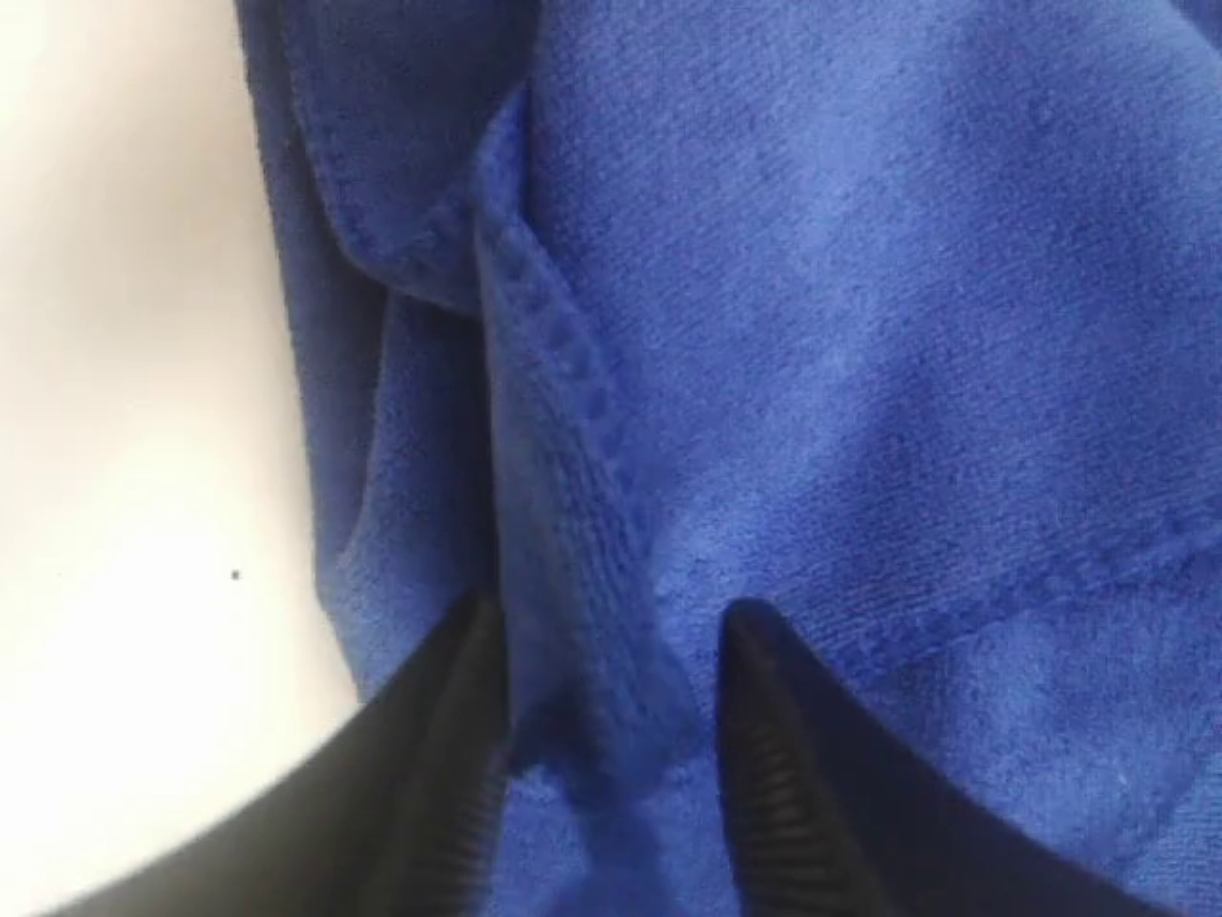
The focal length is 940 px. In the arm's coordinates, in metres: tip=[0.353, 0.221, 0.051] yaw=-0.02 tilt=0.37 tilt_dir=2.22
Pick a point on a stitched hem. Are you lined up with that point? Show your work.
Stitched hem: pixel (554, 402)
Where the gripper would land: (604, 667)
Error right in the picture: about -0.004 m
Error up in the picture: about 0.035 m
Picture right, in the arm's axes = (cos(yaw), sin(yaw)) = (cos(-0.02), sin(-0.02)) = (1.000, -0.020)
Picture up, in the arm's axes = (-sin(yaw), cos(yaw)) = (0.020, 1.000)
Move = error right * picture right + error up * picture up = -0.004 * (1.000, -0.020) + 0.035 * (0.020, 1.000) = (-0.003, 0.035) m
Target = tip + move = (0.353, 0.221) + (-0.003, 0.035) = (0.350, 0.256) m
Distance to move = sqrt((-0.003)^2 + 0.035^2) = 0.035 m
Lined up (within 0.02 m)? 0.035 >= 0.02, so no
